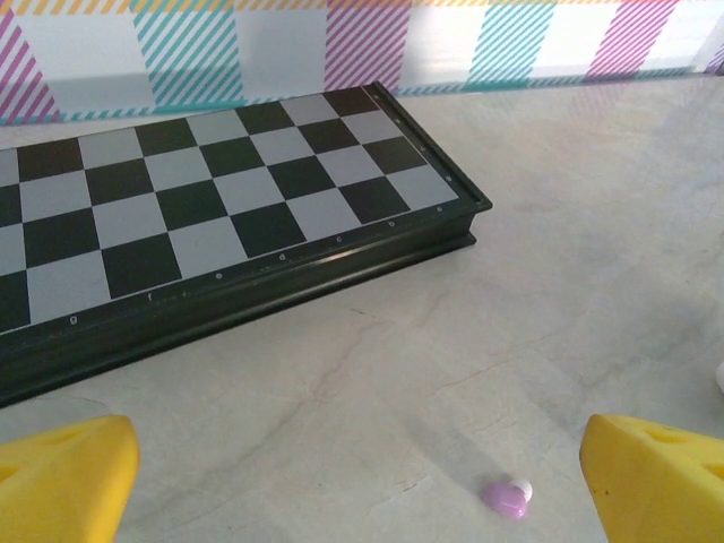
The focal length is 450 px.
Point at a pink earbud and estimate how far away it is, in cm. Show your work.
Location: (506, 496)
Edges: (482, 490), (528, 501)
Span in the image = √((528 − 482)² + (501 − 490)²) = 47 px
Real span ≈ 2.4 cm
Distance from the camera = focal length × real span / span in the image = 450 × 2.4 / 47 = 23.0 cm
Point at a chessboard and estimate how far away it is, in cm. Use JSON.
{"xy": [205, 192], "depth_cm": 30.5}
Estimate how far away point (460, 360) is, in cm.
29.1
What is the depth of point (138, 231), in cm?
27.8
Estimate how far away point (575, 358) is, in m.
0.30
